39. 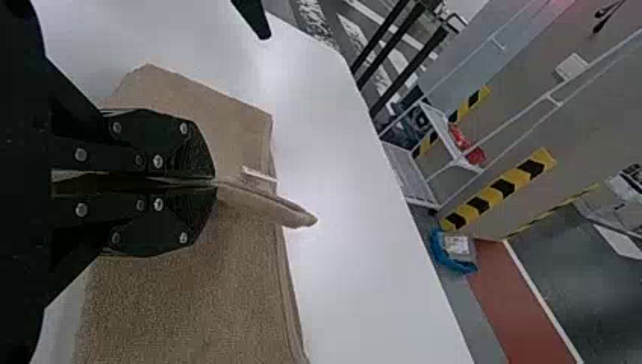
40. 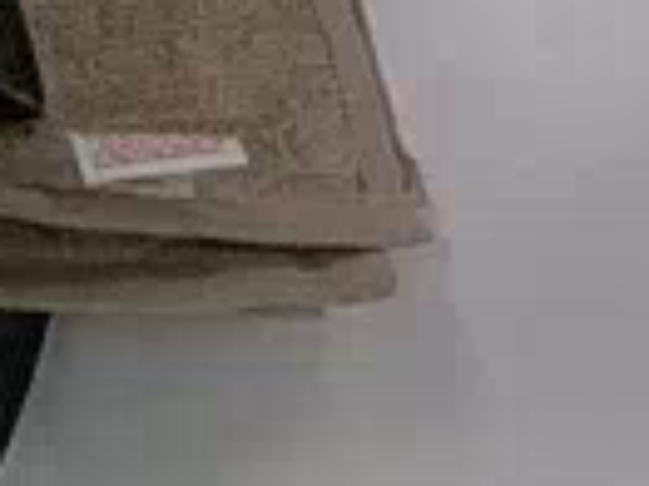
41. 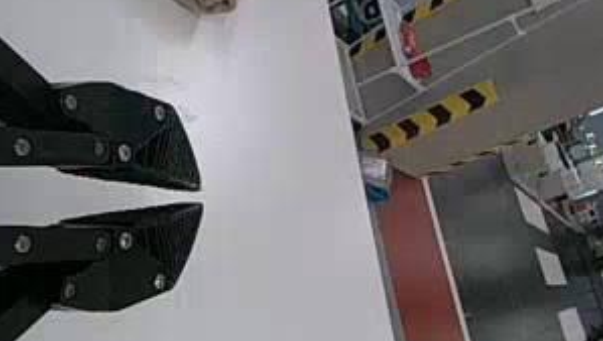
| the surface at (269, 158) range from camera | 0.5 metres |
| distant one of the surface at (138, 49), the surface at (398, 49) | the surface at (398, 49) |
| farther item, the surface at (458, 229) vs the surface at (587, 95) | the surface at (458, 229) |
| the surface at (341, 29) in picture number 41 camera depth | 2.9 metres |
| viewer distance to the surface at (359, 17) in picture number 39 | 5.0 metres |
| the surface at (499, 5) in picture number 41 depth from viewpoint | 2.2 metres |
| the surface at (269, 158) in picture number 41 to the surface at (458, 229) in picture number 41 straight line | 3.4 metres |
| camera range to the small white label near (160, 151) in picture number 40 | 0.2 metres |
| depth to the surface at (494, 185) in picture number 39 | 2.1 metres |
